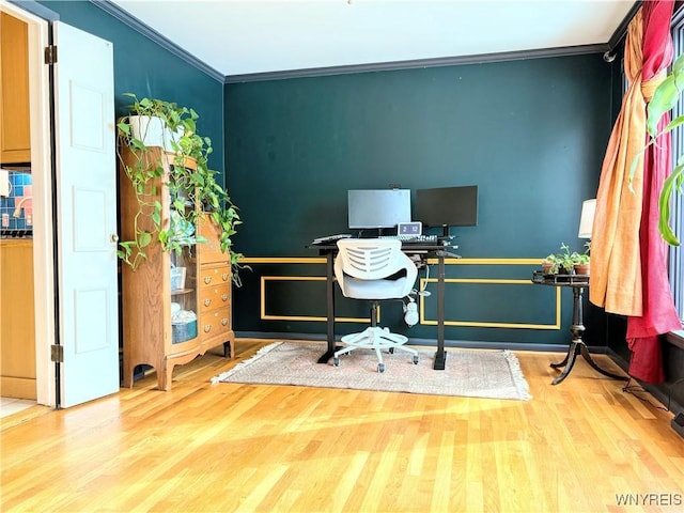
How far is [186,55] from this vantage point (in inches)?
167

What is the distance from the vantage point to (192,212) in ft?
11.3

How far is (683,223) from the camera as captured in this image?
2.92m

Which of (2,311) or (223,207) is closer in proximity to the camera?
(2,311)

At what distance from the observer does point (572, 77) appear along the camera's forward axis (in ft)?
13.7

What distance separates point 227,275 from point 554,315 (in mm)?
2811

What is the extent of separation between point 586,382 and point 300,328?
2539 millimetres

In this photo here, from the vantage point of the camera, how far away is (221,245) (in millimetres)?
3873

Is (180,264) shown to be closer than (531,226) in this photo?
Yes

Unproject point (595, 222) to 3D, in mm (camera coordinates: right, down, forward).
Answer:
(1677, -222, 3213)

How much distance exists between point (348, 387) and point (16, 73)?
2892 mm

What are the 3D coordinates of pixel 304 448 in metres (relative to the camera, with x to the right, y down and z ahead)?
(-0.18, 0.89, 2.25)

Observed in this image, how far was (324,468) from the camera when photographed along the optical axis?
2.04m

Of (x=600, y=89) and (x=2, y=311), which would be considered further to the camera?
(x=600, y=89)

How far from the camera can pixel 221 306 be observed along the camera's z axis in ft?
12.8

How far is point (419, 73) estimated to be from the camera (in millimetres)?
4469

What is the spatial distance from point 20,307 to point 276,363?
1759mm

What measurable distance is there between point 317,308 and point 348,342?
900mm

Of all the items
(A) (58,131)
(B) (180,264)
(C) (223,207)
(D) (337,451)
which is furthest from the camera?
(C) (223,207)

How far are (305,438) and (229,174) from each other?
321 centimetres

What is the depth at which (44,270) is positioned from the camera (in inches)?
111

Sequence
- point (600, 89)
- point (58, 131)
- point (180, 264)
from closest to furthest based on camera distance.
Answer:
point (58, 131)
point (180, 264)
point (600, 89)

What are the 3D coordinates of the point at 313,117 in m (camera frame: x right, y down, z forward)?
(-0.27, -1.35, 4.71)
